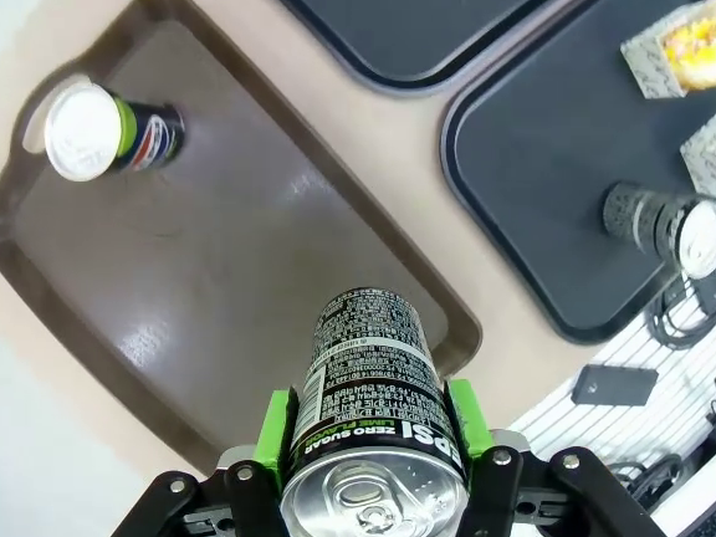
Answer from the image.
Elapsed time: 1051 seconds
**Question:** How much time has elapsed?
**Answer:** The elapsed time is 1051 seconds.

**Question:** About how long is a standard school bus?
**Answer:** Around 11 to 12 metres

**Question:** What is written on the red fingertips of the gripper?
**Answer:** The fingertips are green, not red, and no writing shows on them.

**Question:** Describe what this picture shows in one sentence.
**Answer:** A gripper with green fingertips holds a dark drink can above a pale surface with a brown tray and dark trays, with other cans nearby.

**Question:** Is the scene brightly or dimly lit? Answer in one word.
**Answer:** Brightly

**Question:** What is the direct line distance between the can @ <372, 405> and pixel <316, 531>? Roughly is fine.
**Answer:** 4 centimetres.

**Question:** What is the range offset of pixel <429, 81> behind pixel <316, 531>? Roughly is fine.
**Answer:** 22 centimetres.

**Question:** Distance of pixel <274, 41> relative to pixel <429, 81>? Roughly is fine.
**Answer:** 12 centimetres.

**Question:** How far off is the can @ <372, 405> from whoever took this picture? Roughly is fine.
**Answer:** 11 centimetres.

